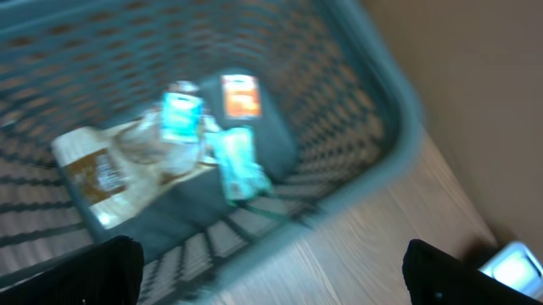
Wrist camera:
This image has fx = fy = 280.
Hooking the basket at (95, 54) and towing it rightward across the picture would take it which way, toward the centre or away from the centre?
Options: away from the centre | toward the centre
toward the centre
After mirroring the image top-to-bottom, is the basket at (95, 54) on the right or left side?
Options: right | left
left
